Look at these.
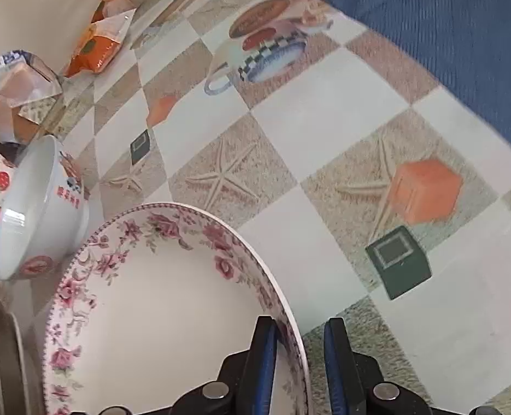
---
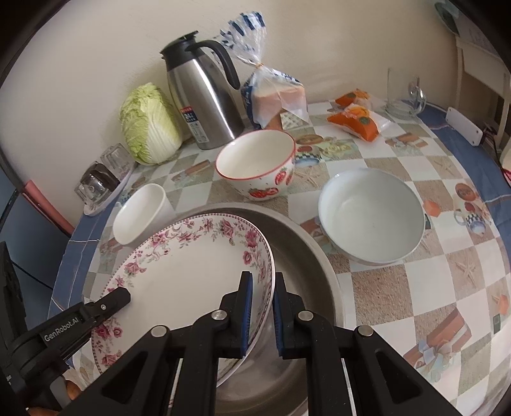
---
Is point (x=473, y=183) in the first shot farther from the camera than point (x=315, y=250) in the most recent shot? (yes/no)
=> No
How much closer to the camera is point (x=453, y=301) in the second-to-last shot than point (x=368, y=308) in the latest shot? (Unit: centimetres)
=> 5.8 cm
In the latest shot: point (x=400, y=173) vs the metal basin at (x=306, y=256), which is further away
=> Point (x=400, y=173)
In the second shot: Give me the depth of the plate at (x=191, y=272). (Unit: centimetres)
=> 17.6 cm
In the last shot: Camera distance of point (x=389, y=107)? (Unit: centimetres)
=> 32.9 cm
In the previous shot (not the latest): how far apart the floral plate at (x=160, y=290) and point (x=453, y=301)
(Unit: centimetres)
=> 13.8 cm
